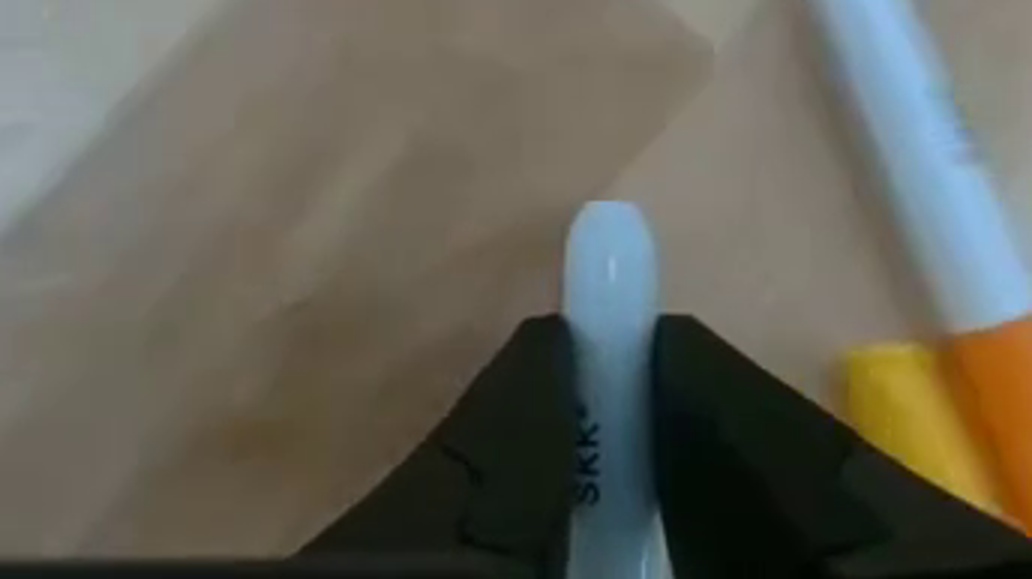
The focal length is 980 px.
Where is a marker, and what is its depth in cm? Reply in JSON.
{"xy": [1024, 409], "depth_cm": 11.6}
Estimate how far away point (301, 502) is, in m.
0.099
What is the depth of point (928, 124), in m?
0.116
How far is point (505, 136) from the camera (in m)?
0.111
